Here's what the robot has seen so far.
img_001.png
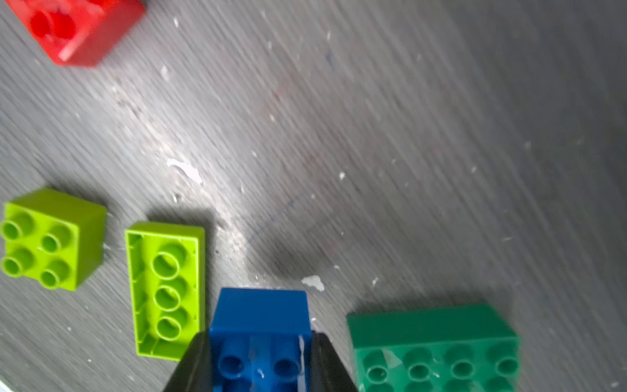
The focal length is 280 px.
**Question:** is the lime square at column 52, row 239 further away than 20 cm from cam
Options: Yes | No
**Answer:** No

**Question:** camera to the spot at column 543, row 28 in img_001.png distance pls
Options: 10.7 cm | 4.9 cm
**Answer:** 10.7 cm

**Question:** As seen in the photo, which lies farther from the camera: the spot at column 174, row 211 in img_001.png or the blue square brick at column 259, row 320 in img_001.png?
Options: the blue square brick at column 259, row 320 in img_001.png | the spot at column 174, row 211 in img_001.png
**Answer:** the spot at column 174, row 211 in img_001.png

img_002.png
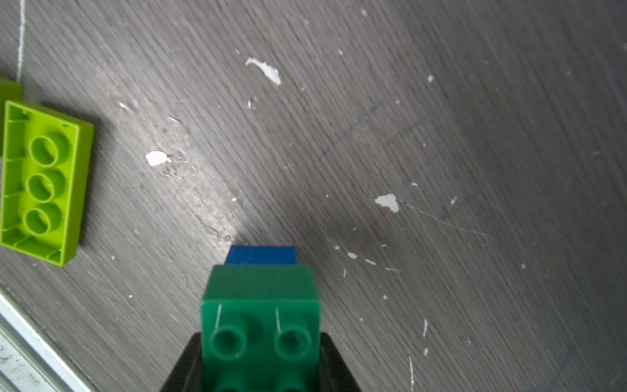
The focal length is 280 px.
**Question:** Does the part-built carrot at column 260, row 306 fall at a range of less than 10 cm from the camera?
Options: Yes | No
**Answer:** Yes

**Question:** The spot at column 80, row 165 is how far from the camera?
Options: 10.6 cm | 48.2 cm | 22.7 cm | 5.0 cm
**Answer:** 10.6 cm

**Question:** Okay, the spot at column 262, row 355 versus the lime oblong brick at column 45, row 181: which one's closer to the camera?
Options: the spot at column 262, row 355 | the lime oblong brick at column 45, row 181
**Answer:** the spot at column 262, row 355

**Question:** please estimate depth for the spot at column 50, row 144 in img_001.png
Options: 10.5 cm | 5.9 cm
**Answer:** 10.5 cm

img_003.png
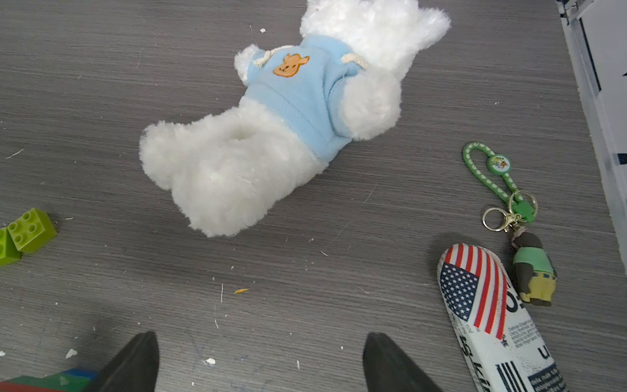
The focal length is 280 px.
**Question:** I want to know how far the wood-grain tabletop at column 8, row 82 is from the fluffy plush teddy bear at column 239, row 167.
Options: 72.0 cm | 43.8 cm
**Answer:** 43.8 cm

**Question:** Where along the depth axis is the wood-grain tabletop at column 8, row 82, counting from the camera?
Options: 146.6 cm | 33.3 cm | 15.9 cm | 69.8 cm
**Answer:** 33.3 cm

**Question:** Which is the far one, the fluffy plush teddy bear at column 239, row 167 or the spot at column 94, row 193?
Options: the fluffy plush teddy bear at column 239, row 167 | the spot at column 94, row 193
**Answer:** the spot at column 94, row 193

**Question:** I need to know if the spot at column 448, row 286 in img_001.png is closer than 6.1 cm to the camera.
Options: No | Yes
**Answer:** No

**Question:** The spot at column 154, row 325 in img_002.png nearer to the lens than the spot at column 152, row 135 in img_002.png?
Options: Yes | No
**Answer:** No

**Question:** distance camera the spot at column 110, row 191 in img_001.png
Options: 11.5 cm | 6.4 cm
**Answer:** 11.5 cm

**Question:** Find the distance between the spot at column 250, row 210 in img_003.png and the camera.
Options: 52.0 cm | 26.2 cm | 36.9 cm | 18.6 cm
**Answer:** 18.6 cm

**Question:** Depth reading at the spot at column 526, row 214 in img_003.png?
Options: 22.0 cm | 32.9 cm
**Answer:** 32.9 cm

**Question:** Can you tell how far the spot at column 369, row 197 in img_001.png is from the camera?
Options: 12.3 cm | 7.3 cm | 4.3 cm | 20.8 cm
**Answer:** 12.3 cm

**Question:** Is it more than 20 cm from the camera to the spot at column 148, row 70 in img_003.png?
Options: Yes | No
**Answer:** Yes

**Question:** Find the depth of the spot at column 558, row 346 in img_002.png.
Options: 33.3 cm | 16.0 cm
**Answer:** 16.0 cm

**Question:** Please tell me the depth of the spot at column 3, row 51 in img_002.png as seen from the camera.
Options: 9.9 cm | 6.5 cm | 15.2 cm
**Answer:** 9.9 cm

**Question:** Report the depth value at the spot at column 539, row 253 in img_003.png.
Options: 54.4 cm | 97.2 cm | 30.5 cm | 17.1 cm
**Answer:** 30.5 cm

